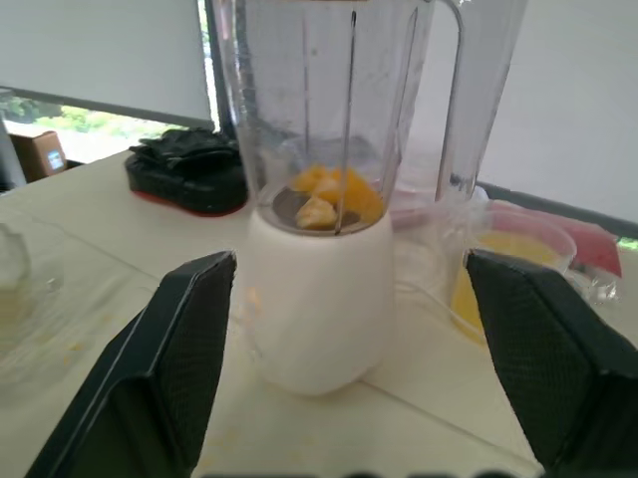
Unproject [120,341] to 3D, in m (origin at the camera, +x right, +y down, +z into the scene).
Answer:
(-0.032, 0.017, 0.063)

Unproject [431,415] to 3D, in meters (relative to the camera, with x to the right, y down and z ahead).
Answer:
(0.092, 0.141, 0.312)

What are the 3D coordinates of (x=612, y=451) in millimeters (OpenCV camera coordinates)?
(45, 32, 60)

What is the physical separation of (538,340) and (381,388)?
11.15 inches

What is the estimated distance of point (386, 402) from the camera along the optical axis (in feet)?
1.053

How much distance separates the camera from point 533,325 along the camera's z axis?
0.234 ft

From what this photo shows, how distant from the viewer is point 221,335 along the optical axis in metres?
0.088

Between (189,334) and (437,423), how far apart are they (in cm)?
29.5

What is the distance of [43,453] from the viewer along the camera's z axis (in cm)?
5.2

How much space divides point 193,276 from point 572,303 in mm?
69

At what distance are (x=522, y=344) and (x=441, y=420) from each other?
0.271 metres

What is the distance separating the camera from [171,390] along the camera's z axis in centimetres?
6.2

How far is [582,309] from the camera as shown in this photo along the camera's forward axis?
67 millimetres

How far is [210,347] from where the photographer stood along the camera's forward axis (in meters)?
0.079

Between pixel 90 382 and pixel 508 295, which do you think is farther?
pixel 508 295

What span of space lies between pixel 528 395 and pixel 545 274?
0.076 feet

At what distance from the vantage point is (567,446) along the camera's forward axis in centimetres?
6.4

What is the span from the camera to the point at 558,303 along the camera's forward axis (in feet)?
0.223

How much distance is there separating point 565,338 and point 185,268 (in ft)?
0.235

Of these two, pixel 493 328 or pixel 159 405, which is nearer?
pixel 159 405
